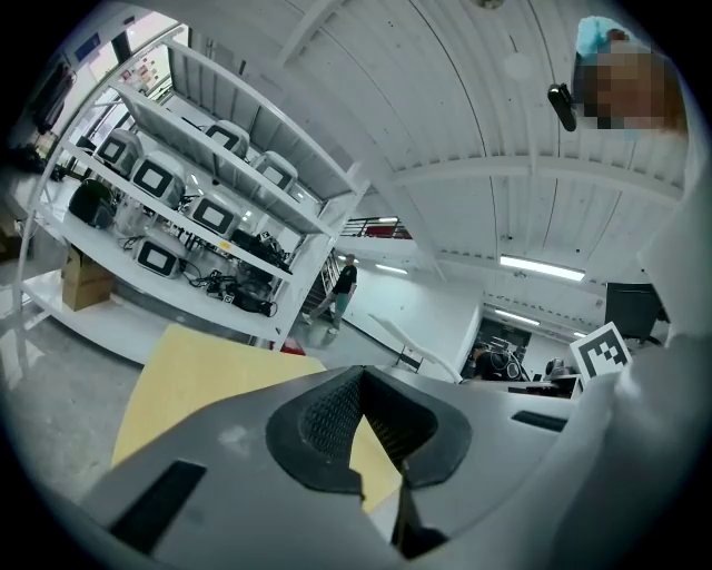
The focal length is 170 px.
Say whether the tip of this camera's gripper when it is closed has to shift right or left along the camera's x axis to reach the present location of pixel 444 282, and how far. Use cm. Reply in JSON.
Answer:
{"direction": "right", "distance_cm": 232.2}

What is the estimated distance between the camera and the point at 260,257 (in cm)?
107.1

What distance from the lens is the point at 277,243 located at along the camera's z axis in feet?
3.740

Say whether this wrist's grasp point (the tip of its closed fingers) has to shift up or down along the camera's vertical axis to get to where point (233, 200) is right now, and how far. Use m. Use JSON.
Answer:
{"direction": "up", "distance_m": 0.601}

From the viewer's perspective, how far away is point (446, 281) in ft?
13.978

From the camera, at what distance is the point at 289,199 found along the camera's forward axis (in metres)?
0.916

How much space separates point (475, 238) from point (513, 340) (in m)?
4.248

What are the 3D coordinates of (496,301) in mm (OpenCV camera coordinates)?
(3728, 398, 3838)

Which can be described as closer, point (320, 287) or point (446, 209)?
point (446, 209)

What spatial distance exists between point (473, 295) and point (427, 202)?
2755mm

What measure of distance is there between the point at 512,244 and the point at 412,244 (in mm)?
2263

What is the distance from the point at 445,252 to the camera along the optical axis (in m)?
3.318

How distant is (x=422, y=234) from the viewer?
2.906 metres

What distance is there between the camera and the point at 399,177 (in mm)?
1920

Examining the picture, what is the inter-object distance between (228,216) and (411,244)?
3.826 m

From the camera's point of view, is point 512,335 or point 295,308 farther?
point 512,335

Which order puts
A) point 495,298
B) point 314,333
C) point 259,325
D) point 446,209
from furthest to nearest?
point 495,298
point 314,333
point 446,209
point 259,325

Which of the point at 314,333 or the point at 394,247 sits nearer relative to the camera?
the point at 314,333

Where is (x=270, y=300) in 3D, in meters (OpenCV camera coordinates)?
(-0.842, 0.129, 1.500)

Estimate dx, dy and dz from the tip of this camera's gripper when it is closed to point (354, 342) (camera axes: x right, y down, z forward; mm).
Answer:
(-126, 1297, 3846)

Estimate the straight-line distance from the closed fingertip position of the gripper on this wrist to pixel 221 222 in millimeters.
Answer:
1214

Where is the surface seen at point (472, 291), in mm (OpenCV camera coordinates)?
(2851, 117, 3805)

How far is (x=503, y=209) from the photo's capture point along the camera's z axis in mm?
1635

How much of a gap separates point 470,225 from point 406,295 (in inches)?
115.15

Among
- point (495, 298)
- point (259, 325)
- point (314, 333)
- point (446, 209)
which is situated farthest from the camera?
point (495, 298)

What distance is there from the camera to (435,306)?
423.1 centimetres

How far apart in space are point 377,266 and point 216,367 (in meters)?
5.776
